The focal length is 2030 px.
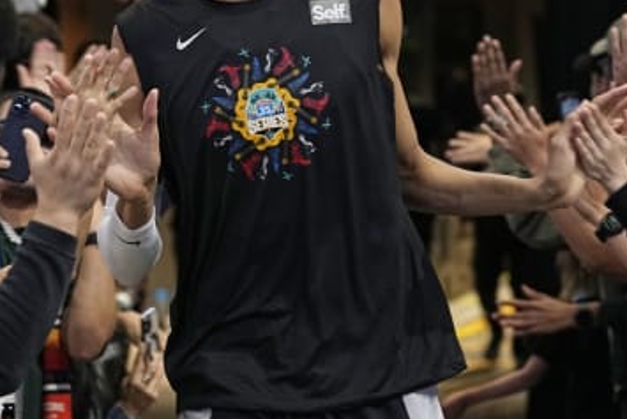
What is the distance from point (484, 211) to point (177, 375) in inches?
31.0

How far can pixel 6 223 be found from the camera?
5180 millimetres

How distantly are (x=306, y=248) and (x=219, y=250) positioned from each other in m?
0.19

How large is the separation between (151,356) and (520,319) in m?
1.72

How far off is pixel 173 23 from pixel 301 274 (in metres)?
0.63

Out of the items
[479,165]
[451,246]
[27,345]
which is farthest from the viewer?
[451,246]

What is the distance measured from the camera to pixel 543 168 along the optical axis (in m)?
4.59

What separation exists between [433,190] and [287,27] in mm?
521

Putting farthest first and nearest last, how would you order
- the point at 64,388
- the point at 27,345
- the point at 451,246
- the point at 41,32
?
the point at 451,246 > the point at 41,32 > the point at 64,388 > the point at 27,345

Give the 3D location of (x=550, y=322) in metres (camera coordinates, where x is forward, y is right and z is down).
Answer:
(7.09, 0.82, 0.39)

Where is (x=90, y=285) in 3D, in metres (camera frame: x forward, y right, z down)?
(5.12, -0.56, 0.19)

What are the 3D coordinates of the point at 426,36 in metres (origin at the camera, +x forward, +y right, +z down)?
(30.80, 1.71, -2.62)

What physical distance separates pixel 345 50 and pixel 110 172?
1.89 feet

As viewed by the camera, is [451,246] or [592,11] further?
[451,246]

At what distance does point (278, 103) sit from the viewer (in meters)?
4.34

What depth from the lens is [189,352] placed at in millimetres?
4426

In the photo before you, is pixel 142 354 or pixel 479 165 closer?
pixel 142 354

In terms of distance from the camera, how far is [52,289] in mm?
3062

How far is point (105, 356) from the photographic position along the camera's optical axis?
5.75 metres

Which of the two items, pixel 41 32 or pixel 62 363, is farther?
pixel 41 32

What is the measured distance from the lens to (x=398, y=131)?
4554 millimetres

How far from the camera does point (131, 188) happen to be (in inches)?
170

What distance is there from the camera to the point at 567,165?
4.54 m
